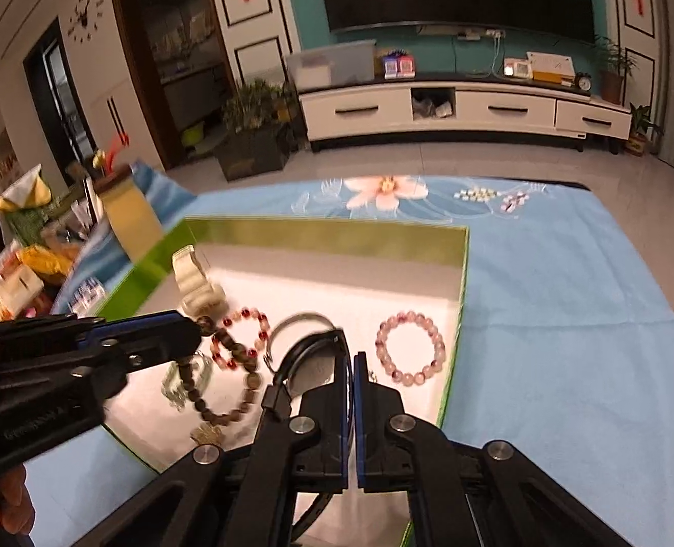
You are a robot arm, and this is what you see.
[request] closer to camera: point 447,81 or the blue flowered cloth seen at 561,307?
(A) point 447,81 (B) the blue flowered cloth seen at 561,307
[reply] B
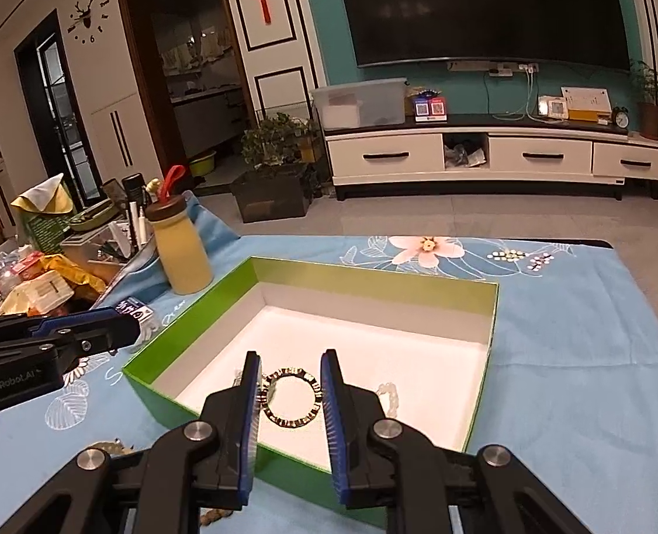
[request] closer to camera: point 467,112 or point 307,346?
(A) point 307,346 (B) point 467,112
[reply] A
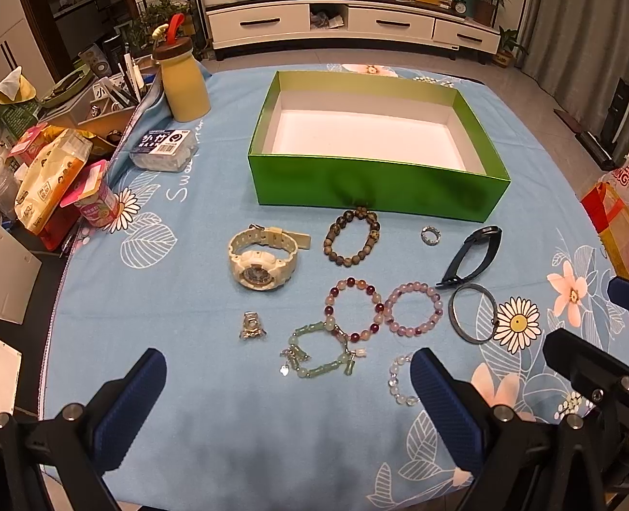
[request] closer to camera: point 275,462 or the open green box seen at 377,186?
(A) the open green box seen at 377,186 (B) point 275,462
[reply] B
